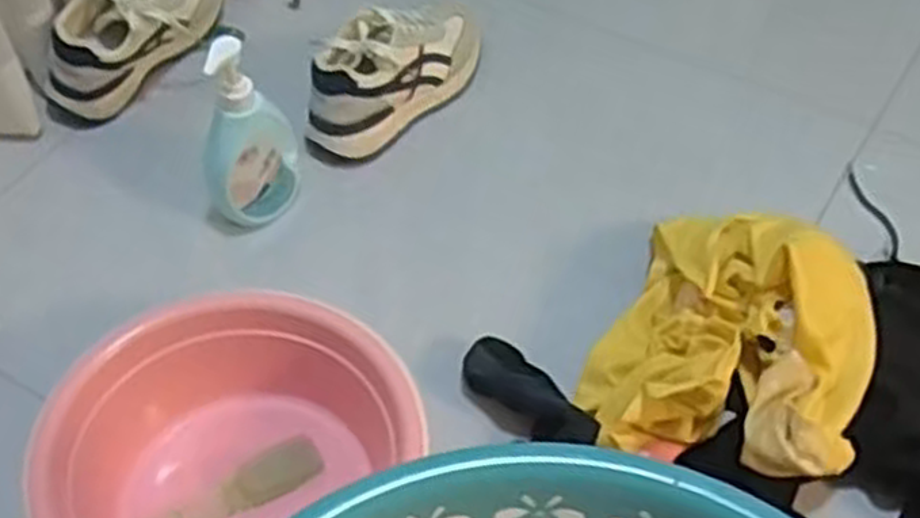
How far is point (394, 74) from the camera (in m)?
1.101
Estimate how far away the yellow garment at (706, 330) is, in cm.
89.6
